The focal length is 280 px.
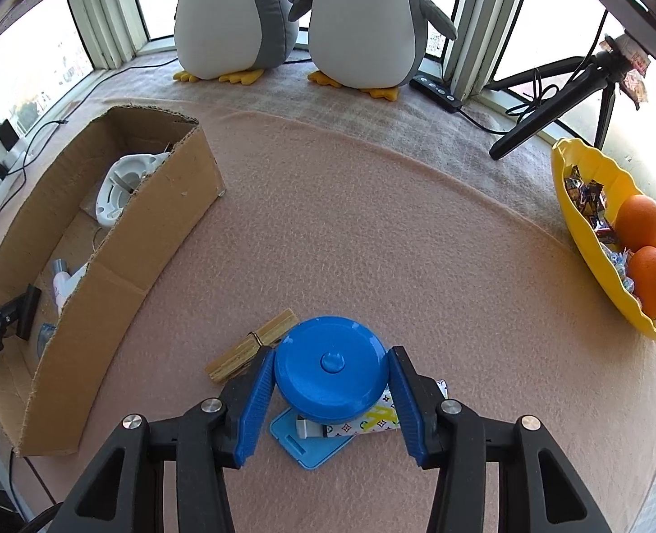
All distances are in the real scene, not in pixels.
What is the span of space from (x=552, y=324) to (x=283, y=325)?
19.7 centimetres

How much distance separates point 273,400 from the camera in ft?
0.466

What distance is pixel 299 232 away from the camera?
0.186 m

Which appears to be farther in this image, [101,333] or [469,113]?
[469,113]

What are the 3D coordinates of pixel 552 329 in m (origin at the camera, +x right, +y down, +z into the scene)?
(0.171, 0.045, 0.158)

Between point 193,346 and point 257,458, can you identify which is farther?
point 193,346

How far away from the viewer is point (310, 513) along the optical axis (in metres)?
0.112

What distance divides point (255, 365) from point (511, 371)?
0.525ft

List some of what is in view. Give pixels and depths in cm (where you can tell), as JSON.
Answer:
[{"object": "black tripod", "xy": [550, 103]}, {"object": "patterned tube", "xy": [365, 424], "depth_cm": 12.4}, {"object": "blue round case", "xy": [329, 374], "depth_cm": 10.6}, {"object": "wooden clothespin", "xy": [253, 351]}, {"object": "yellow bowl", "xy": [567, 206]}]

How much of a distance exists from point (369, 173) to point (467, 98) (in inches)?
8.36

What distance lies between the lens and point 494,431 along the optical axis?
6.3cm

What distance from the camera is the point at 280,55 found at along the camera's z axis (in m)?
0.263

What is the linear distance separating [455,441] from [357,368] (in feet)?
0.176

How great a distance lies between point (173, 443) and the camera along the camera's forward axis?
6.0cm

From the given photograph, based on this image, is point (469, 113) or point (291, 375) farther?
point (469, 113)

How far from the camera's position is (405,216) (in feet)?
0.633

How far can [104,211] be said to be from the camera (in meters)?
0.133

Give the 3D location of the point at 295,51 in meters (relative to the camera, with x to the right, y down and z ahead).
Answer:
(-0.047, -0.317, 0.318)
